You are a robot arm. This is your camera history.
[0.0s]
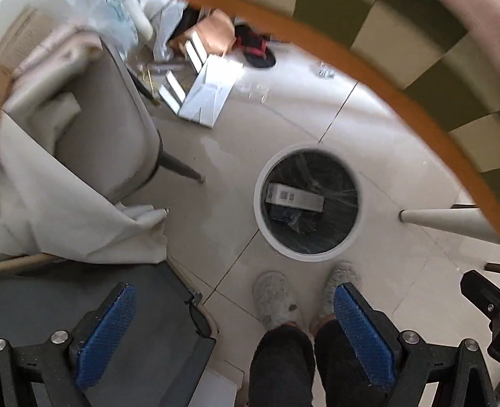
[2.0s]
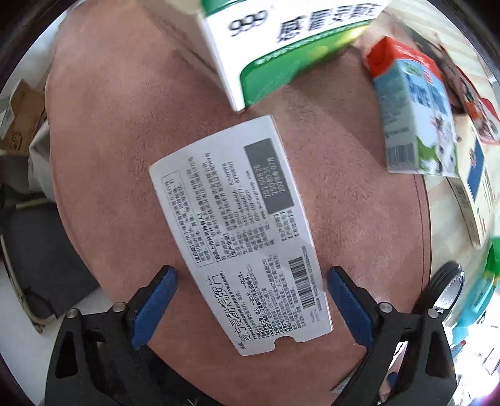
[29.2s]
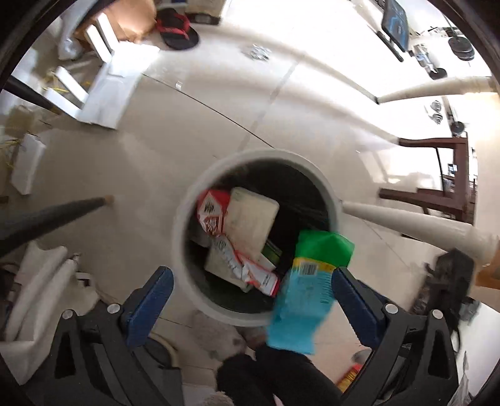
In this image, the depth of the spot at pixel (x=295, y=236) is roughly 350 mm.
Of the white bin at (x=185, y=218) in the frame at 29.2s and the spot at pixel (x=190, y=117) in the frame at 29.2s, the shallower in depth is the white bin at (x=185, y=218) in the frame at 29.2s.
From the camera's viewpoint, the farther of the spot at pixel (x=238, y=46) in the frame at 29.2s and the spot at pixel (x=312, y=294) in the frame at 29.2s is the spot at pixel (x=238, y=46) in the frame at 29.2s.
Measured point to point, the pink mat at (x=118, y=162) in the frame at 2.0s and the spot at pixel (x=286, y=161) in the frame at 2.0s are 106 mm apart.
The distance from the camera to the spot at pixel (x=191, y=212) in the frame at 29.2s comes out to 239 mm.
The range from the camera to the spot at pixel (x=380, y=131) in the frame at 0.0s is 763 mm.
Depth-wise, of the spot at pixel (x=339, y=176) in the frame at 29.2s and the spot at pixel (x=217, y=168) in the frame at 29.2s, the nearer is the spot at pixel (x=217, y=168) in the frame at 29.2s.
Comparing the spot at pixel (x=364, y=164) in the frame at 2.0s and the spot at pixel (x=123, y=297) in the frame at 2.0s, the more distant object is the spot at pixel (x=123, y=297) in the frame at 2.0s.
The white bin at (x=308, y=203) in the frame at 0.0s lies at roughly 638 mm from the camera.
